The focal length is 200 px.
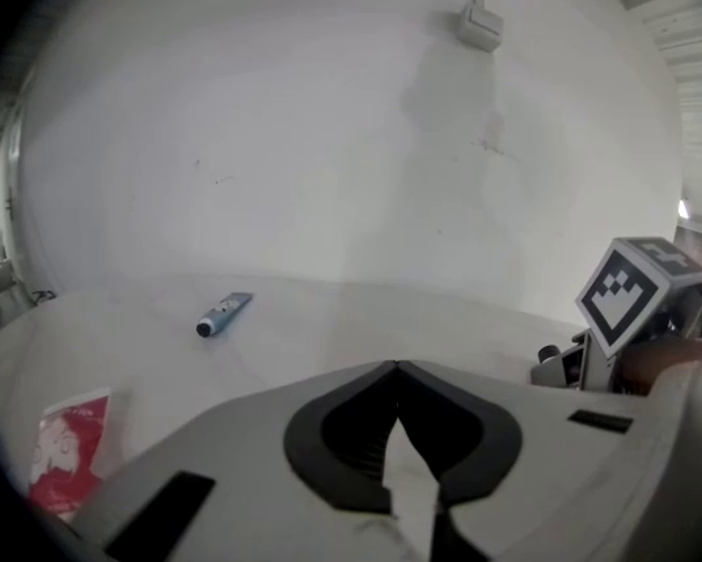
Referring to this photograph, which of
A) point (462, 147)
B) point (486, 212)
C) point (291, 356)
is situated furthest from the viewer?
point (486, 212)

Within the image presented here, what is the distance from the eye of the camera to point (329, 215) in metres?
0.34

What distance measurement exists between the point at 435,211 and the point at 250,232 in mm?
344

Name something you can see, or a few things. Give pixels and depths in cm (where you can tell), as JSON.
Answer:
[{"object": "sachet", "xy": [68, 447]}, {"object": "blue tube", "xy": [224, 316], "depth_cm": 23.6}]

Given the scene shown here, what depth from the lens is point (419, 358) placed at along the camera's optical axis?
0.21 meters

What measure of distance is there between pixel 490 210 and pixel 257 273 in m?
0.47

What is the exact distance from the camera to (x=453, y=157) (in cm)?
28.2

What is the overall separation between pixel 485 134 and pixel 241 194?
18.51 inches

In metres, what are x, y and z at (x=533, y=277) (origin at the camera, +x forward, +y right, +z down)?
(0.346, 0.428, -0.003)

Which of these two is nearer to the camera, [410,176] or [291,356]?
[291,356]

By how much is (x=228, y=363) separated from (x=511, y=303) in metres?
0.53

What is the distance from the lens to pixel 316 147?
0.971 feet

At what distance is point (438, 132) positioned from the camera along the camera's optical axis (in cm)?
26.8

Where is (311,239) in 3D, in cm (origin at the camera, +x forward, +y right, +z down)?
(35.1, -7.3, -7.5)

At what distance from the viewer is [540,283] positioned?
1.146 ft

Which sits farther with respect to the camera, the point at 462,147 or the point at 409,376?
the point at 462,147

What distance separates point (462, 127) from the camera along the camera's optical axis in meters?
0.26

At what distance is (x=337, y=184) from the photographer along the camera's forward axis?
1.040ft
